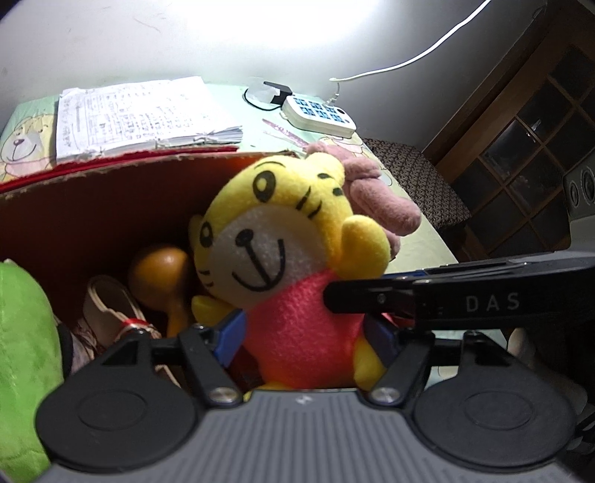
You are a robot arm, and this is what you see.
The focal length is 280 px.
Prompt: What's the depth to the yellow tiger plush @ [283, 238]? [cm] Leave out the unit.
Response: 15.6

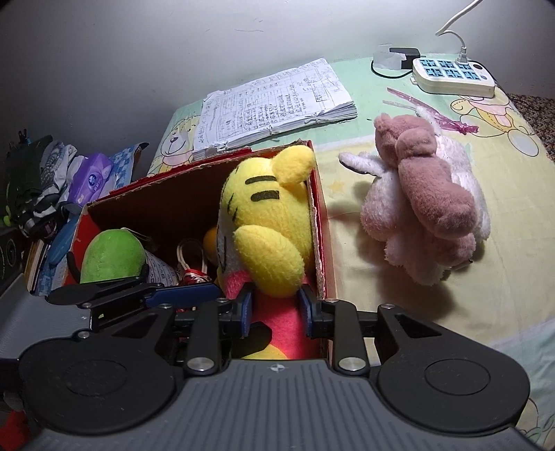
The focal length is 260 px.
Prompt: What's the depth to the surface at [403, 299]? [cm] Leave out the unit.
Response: 23.6

